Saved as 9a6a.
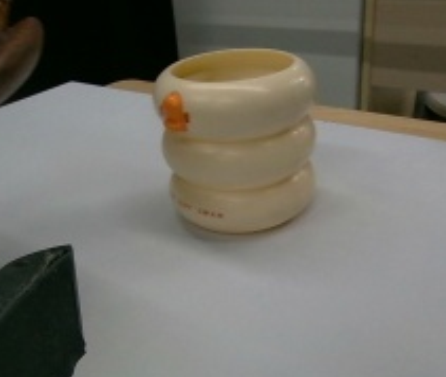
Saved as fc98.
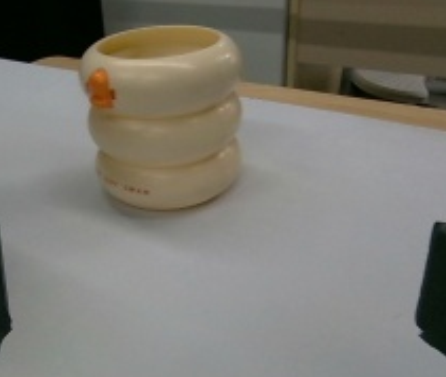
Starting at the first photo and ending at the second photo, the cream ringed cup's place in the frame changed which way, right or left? left
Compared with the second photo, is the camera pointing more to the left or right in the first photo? left
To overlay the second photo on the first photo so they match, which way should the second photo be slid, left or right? right
